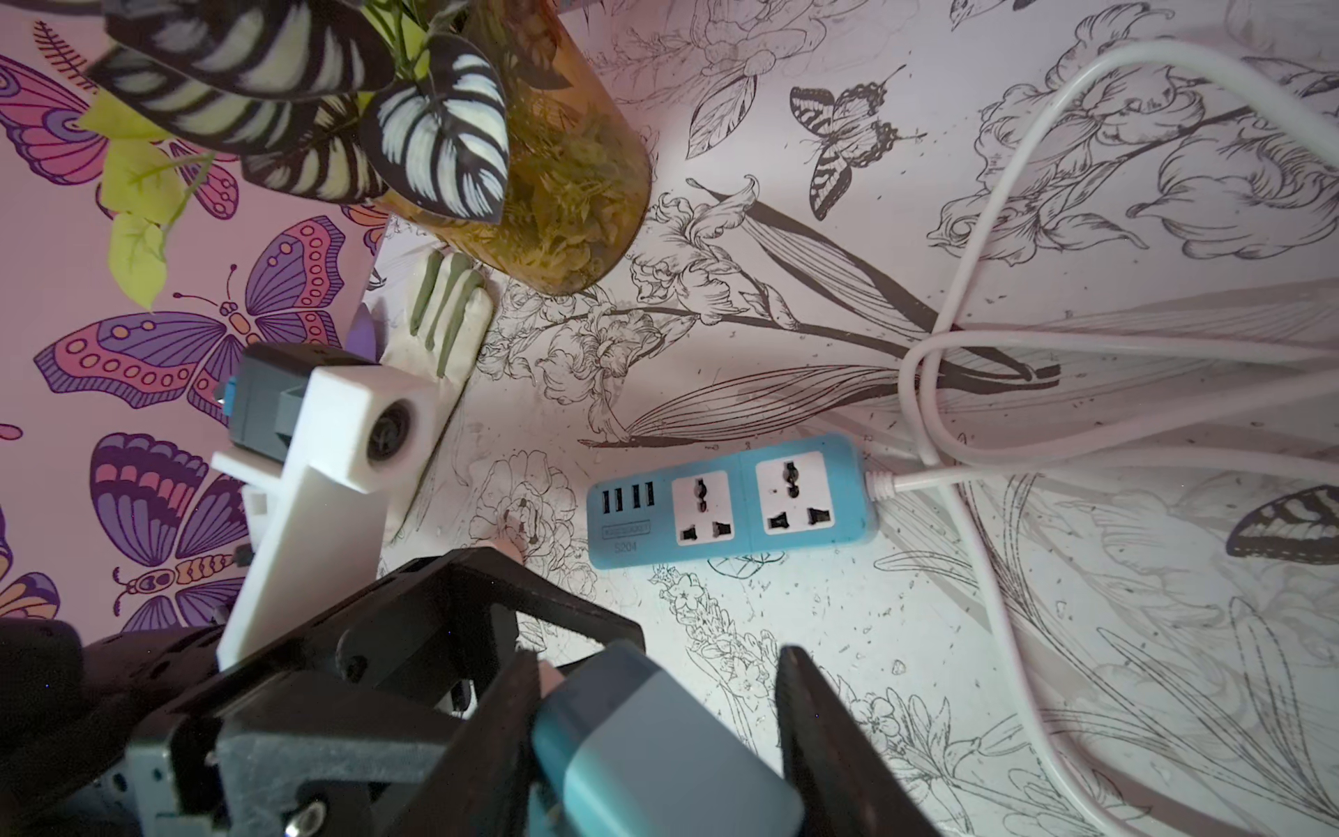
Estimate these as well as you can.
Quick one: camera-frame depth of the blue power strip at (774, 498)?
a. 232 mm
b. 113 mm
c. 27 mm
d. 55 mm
a.
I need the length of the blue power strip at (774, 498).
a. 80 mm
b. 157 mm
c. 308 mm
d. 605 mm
b.
